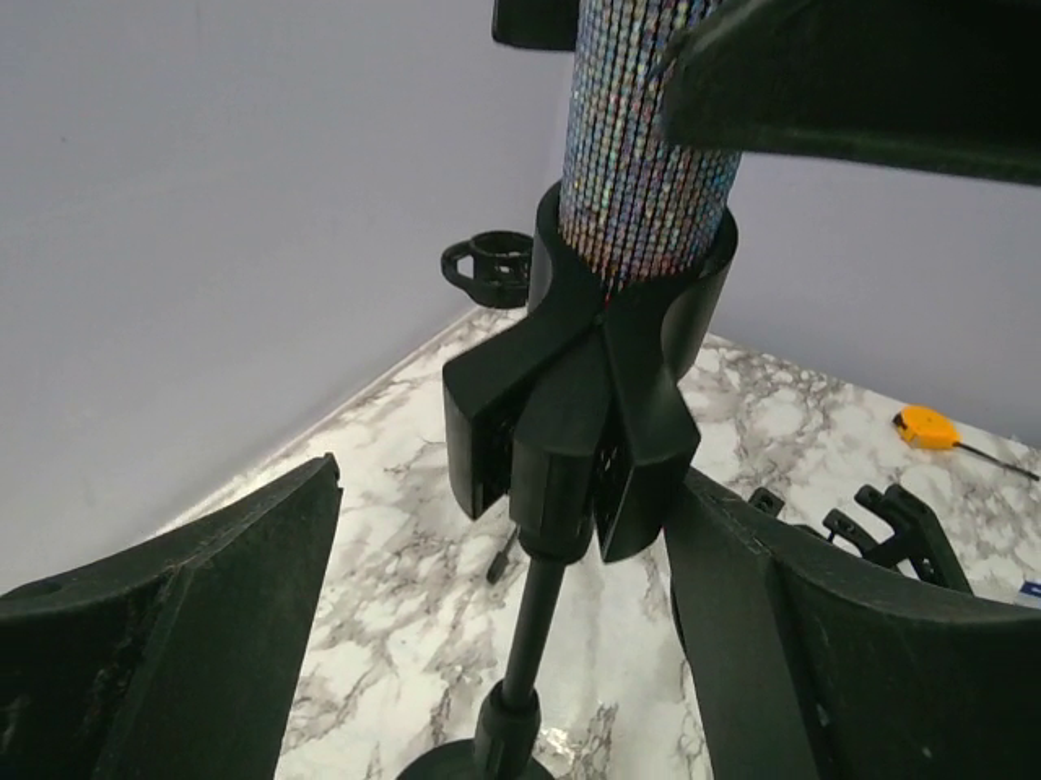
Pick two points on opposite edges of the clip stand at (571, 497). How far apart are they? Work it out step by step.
Real size ≈ 4.4 cm
Endpoints: (449, 474), (663, 515)
Size in the image = √((663 − 449)² + (515 − 474)²) = 218 px
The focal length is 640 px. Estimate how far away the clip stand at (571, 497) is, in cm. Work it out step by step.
Depth = focal length × real size / size in the image = 640 × 4.4 / 218 = 12.9 cm
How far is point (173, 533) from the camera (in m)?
0.100
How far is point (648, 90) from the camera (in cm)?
11.2
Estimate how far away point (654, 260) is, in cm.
13.6
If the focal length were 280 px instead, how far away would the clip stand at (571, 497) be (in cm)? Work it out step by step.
Depth = focal length × real size / size in the image = 280 × 4.4 / 218 = 5.7 cm
